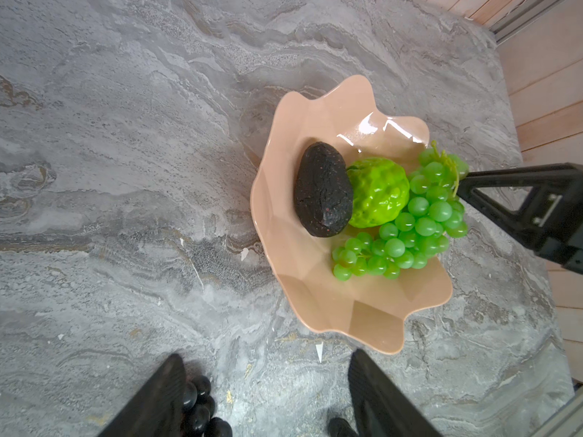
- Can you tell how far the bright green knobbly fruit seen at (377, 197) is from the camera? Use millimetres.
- 249 mm or so.
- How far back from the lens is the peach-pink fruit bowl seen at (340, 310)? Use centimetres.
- 24.4 cm, roughly.
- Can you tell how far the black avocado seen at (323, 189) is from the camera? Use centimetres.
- The camera is 23.6 cm from the black avocado seen at (323, 189).
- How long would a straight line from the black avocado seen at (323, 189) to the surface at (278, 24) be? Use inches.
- It comes to 8.7 in.
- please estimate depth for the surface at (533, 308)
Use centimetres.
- I'd say 49.3 cm.
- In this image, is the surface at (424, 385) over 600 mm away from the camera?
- No.
